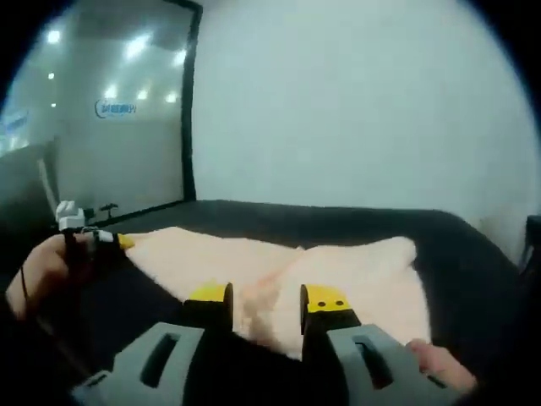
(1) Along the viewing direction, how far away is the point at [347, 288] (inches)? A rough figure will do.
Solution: roughly 7in
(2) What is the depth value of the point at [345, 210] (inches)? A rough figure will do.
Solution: roughly 22in
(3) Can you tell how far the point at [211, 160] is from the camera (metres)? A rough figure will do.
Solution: roughly 0.91m
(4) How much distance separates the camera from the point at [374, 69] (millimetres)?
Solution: roughly 411mm
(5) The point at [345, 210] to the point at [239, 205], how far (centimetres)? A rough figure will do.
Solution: roughly 45cm
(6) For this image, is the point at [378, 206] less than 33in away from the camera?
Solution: yes
